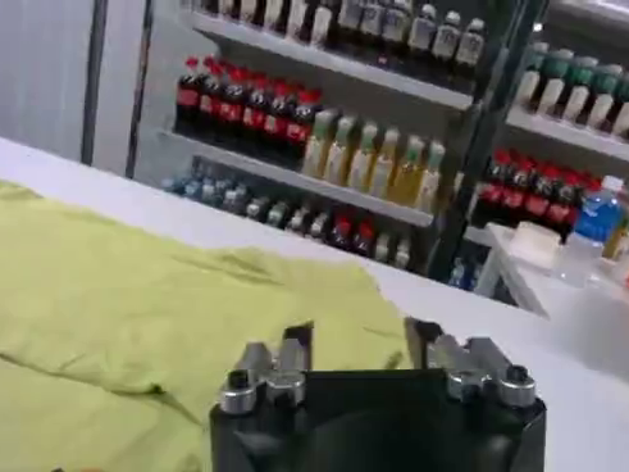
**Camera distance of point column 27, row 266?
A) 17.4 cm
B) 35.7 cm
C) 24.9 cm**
B)

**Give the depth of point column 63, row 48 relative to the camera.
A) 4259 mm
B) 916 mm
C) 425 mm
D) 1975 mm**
D)

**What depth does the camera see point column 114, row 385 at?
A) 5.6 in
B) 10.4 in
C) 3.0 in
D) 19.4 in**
B)

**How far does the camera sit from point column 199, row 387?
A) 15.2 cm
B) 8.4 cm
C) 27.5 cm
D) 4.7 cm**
C)

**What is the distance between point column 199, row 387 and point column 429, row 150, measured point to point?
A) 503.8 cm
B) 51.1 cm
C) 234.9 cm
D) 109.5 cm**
D)

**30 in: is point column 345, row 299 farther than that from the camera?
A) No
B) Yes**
A)

